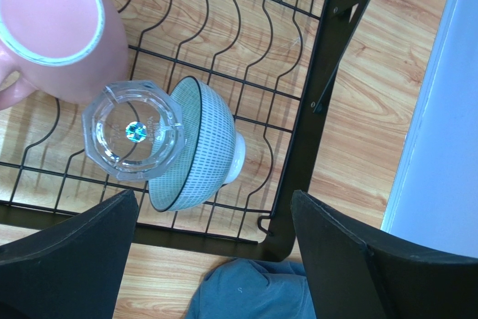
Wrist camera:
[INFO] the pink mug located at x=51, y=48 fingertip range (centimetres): 12.0
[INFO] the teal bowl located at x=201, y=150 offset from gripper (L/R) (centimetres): left by 0.9
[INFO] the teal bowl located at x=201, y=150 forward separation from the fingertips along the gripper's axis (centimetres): 4.9
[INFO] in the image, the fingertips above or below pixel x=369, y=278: above
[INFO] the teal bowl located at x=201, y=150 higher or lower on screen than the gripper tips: higher
